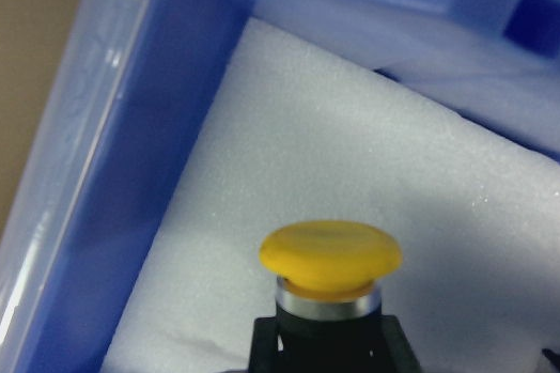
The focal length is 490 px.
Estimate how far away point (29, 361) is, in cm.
19.3
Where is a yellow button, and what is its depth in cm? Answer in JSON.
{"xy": [324, 257], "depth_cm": 13.7}
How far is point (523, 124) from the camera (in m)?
0.166
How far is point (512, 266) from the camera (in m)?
0.222
